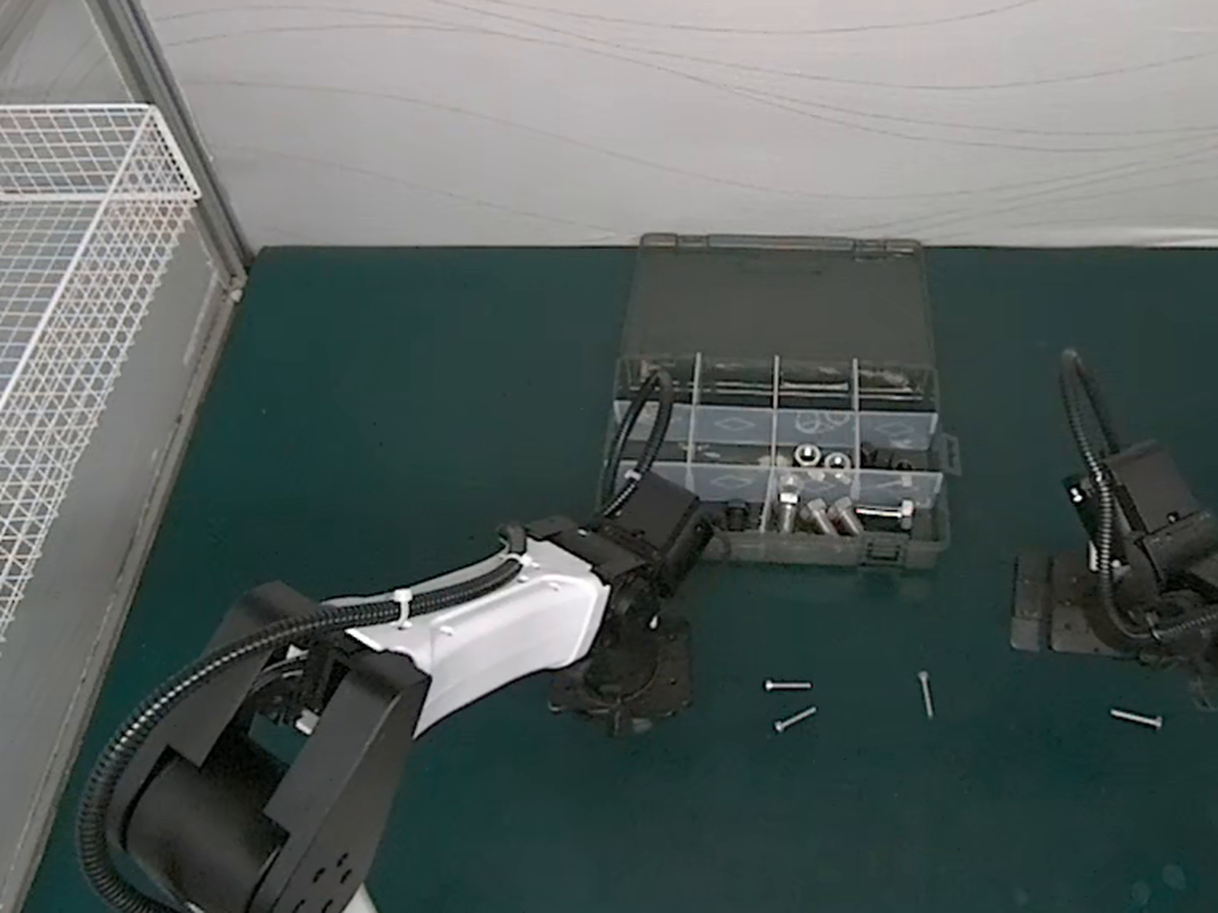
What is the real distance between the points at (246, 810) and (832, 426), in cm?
68.2
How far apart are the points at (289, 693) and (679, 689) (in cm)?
35.5
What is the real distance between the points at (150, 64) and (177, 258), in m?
0.375
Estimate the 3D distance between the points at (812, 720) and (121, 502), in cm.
66.7
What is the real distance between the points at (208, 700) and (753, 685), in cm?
51.1
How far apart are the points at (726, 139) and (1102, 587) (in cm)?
58.6
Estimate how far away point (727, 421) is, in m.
1.065
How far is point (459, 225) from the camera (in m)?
1.255
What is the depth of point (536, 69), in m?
1.093
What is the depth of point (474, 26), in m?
1.073
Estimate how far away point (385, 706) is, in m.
0.469
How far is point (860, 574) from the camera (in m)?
1.009
